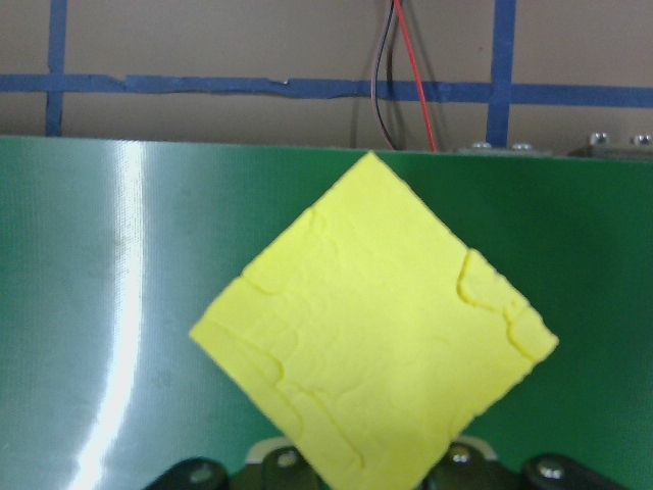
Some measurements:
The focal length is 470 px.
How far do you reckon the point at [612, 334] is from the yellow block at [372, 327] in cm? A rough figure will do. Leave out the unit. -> 11
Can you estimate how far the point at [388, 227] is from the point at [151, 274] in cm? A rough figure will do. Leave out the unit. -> 11
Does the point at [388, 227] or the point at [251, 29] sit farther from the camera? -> point at [251, 29]
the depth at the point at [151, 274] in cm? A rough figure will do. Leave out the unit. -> 18
